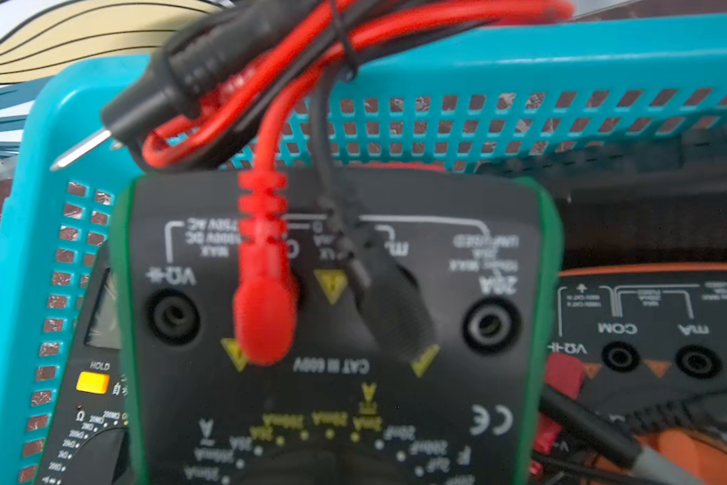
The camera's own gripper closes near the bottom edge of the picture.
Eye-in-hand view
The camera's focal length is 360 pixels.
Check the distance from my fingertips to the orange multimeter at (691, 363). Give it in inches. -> 5.1
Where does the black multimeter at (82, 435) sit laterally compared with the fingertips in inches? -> left 3.9
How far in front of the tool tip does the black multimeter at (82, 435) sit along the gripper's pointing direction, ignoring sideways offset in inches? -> 1.5
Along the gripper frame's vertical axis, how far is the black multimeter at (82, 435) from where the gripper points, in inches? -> down 1.5
